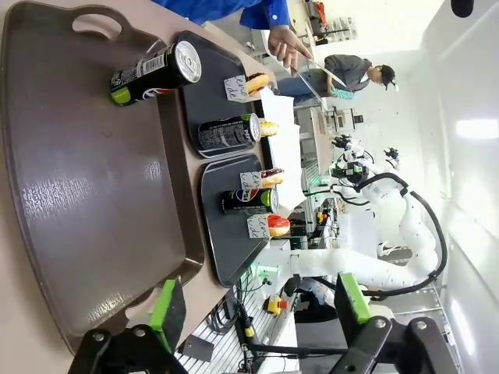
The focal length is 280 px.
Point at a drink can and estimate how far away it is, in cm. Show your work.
Location: (257, 200)
Opposite edges: (221, 201), (277, 201)
Size in the image = 277 - 221 = 56 px
Actual size ≈ 11.9 cm
Depth = focal length × actual size / size in the image = 280 × 11.9 / 56 = 59.5 cm
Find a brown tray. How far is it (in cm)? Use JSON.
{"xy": [106, 234], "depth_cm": 30.8}
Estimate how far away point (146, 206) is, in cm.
37.9
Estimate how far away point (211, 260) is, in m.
0.53
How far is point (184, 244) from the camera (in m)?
0.45
